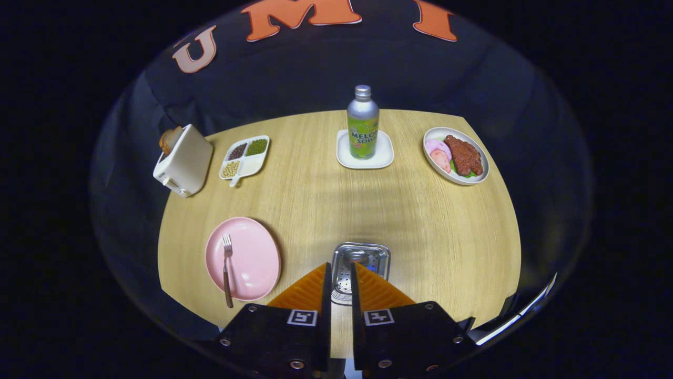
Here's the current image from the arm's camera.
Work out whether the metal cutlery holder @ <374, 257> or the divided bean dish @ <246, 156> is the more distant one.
the divided bean dish
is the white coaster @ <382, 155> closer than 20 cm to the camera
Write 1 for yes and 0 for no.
0
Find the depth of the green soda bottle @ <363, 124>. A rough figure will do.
29 cm
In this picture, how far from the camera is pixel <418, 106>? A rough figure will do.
53 cm
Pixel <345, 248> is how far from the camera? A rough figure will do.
27 cm
